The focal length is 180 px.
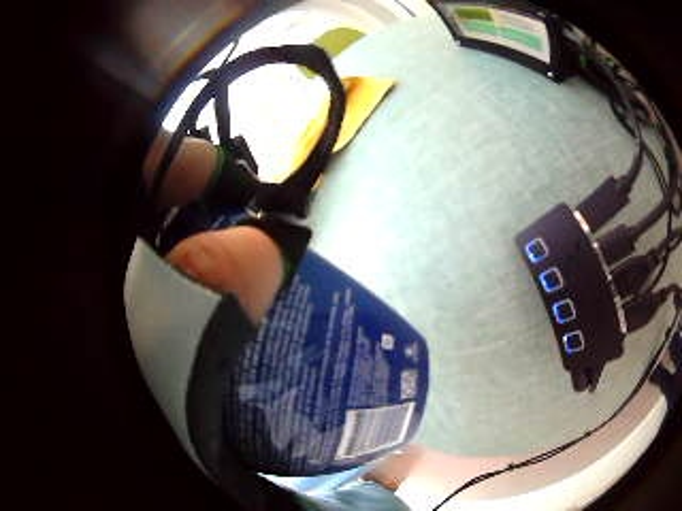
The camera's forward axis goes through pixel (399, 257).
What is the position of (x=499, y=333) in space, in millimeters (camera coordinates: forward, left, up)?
(127, -87, -66)

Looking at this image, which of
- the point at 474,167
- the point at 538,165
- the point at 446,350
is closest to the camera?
the point at 538,165

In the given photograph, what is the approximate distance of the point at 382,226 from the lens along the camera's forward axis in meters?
0.174

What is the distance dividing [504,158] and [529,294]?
0.104m

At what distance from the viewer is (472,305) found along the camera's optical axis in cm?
13.9

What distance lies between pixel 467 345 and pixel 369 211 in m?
0.168

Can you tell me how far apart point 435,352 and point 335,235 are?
0.180 m

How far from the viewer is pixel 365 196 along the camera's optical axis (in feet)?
0.589

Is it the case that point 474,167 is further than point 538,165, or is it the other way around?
point 474,167

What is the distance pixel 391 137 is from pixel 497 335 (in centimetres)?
21.7

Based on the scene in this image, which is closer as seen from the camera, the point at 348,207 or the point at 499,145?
the point at 499,145

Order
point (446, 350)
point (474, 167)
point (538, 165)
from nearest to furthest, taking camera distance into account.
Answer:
1. point (538, 165)
2. point (474, 167)
3. point (446, 350)

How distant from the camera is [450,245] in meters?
0.143

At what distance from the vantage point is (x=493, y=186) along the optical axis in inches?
4.33

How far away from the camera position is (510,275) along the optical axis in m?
0.117

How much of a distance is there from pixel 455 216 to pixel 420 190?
1.53 inches

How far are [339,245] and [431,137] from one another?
0.156 m

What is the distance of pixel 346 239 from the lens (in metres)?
0.199

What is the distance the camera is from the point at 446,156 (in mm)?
126

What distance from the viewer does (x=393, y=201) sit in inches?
6.47

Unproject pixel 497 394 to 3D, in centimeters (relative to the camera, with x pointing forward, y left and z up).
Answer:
(13.0, -10.6, -14.9)

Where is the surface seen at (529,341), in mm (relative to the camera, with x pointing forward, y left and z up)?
(110, -110, -72)

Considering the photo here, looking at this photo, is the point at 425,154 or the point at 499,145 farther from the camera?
the point at 425,154
